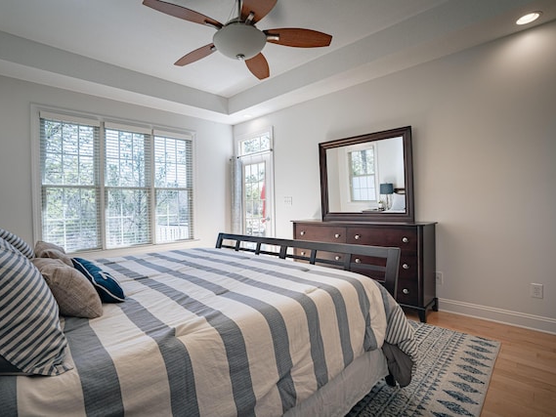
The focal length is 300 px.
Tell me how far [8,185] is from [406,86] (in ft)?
14.2

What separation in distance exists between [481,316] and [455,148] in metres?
1.59

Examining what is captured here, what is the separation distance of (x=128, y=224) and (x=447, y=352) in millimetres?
3824

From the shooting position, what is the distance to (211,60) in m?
3.41

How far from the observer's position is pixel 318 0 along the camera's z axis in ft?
8.09

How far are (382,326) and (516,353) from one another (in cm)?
134

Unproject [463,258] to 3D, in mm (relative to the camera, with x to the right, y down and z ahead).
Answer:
(1782, 478, 2890)

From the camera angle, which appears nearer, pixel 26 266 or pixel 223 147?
pixel 26 266

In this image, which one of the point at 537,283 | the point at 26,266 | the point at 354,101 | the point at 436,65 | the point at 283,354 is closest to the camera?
the point at 26,266

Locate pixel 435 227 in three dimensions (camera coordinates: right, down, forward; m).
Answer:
(1.59, 0.19, 3.04)

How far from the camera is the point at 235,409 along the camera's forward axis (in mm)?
976

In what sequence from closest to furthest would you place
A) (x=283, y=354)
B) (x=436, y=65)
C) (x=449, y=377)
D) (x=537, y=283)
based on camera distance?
(x=283, y=354) < (x=449, y=377) < (x=537, y=283) < (x=436, y=65)

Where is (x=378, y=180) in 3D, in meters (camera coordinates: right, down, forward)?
(1.11, -0.31, 3.31)

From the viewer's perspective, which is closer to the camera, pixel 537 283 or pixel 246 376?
pixel 246 376

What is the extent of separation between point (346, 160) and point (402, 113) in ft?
2.56

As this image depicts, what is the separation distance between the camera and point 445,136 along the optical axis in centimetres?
296

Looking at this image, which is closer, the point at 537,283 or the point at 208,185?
the point at 537,283

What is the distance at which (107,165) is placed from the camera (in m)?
3.85

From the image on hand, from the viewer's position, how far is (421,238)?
272 cm

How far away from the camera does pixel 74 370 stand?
0.81 m

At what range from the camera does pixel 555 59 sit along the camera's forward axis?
240cm

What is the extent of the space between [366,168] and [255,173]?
2.01 m

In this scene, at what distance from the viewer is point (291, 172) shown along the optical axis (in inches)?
171
